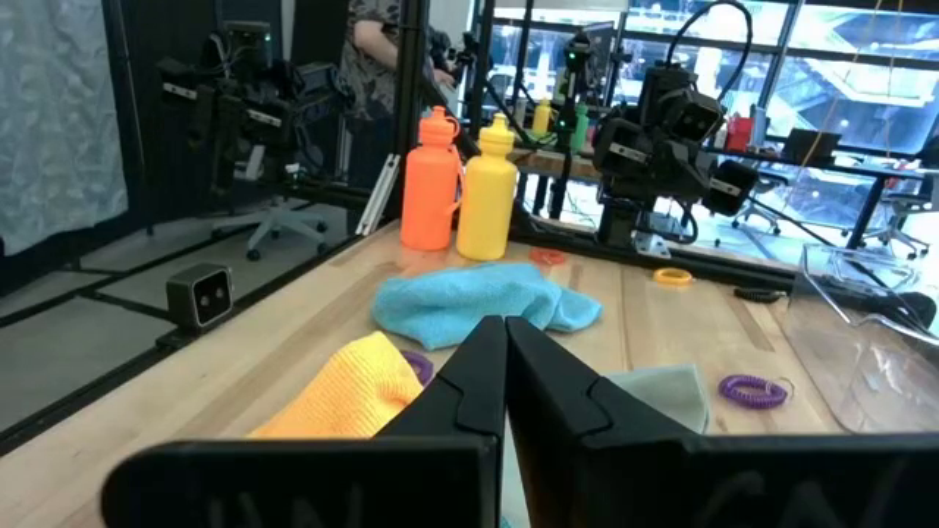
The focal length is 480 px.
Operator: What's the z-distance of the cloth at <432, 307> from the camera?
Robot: In this image, the depth of the cloth at <432, 307> is roughly 45.3 cm.
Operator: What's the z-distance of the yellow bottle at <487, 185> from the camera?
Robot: In this image, the depth of the yellow bottle at <487, 185> is roughly 63.6 cm.
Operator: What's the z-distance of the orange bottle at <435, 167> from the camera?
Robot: In this image, the depth of the orange bottle at <435, 167> is roughly 64.3 cm.
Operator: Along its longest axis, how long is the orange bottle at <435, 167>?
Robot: The estimate for the length of the orange bottle at <435, 167> is 19.7 cm.
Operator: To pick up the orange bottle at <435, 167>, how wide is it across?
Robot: The breadth of the orange bottle at <435, 167> is about 7.1 cm.
